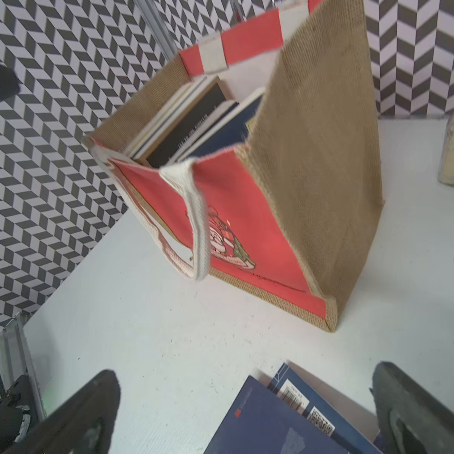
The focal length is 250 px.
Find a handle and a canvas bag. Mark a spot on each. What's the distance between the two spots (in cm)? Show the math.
Handle: pixel (176, 174), depth: about 16.0 cm
Canvas bag: pixel (272, 209), depth: about 15.4 cm
Difference across the image: about 6.3 cm
Depth difference = 16.0 - 15.4 = 0.6 cm
Straight-line distance = sqrt(difference across the image^2 + depth difference^2) = sqrt(6.3^2 + 0.6^2) = 6.3 cm
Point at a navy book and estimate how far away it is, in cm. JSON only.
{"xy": [262, 428], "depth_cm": 24.3}
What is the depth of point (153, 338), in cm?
38.9
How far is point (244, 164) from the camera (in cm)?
13.6
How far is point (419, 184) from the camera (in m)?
0.353
